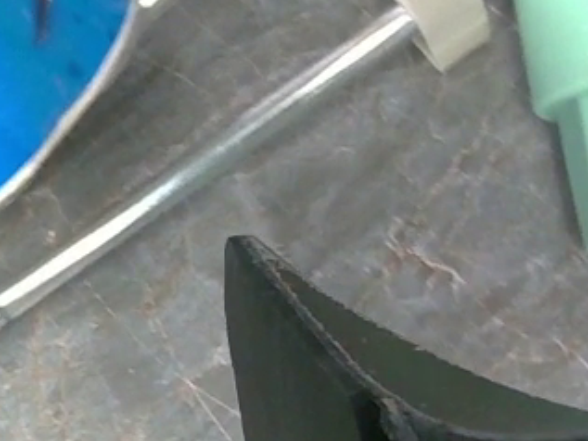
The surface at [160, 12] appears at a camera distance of 10.1 inches.
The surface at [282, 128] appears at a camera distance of 9.3 inches.
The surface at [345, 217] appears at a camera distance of 8.9 inches.
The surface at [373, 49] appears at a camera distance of 8.7 inches.
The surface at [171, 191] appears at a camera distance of 9.4 inches.
